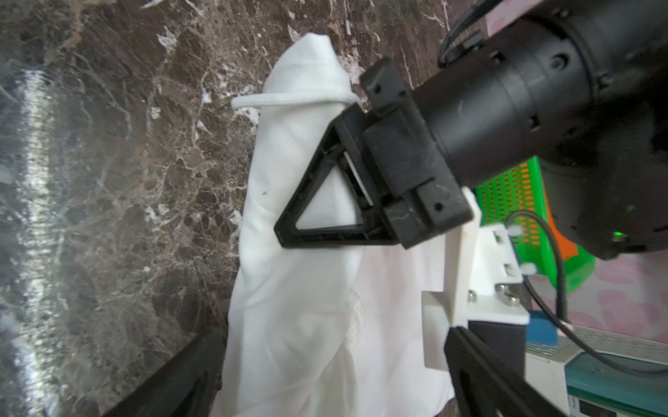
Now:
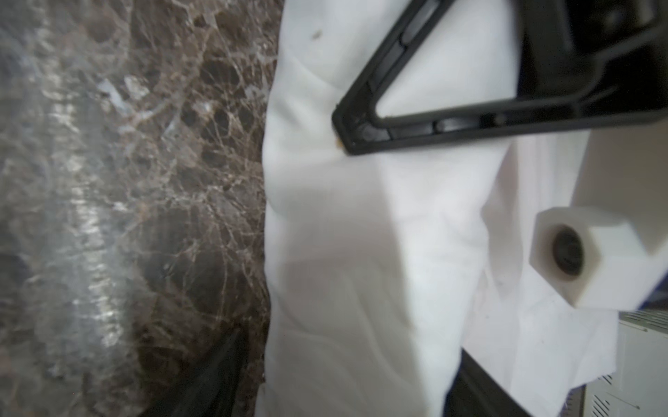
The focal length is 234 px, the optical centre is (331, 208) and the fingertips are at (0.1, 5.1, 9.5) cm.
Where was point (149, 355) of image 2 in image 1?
[150, 356]
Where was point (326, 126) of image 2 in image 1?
[271, 232]
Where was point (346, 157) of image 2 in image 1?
[281, 249]
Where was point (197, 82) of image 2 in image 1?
[194, 203]
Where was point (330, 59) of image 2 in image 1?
[271, 203]
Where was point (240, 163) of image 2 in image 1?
[213, 243]
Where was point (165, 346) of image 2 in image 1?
[159, 351]
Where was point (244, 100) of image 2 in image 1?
[218, 210]
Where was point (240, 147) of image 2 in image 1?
[214, 234]
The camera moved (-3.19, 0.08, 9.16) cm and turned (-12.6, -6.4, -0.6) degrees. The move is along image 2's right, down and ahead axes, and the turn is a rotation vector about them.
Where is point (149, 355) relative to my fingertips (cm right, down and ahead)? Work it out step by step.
In image 1: (150, 356)
Lens distortion: small
Without the rotation = (150, 356) rotated by (12.6, 6.4, 0.6) degrees = (202, 283)
Disparity in y = 283 - 355 = -72 px
Pixels from centre = 283 - 208 = 75 px
Depth = (focal length * move down - pixels from centre * move ahead) / disparity = (234 * 0.08 - 75 * 9.16) / (-72) = (18.72 - 687) / (-72) = -668.28 / (-72) = 9.3 cm
Right of the camera ≈ -7.3 cm
Down from the camera ≈ 5.5 cm
From the fingertips = (right, down, depth) - fingertips = (-7.3, 5.5, 9.3) - (0.1, 5.1, 9.5) = (-7.4, 0.4, -0.2) cm
Between the fingers? no
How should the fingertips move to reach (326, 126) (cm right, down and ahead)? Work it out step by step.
In image 1: (271, 232)
Lens distortion: small, but non-square pixels can throw off triangulation
Depth ≈ 8.0 cm
Right of the camera ≈ -0.2 cm
Down from the camera ≈ -2.6 cm
From the fingertips = (right, down, depth) - fingertips = (-0.2, -2.6, 8.0) - (0.1, 5.1, 9.5) = (-0.3, -7.7, -1.5) cm
Between the fingers? no
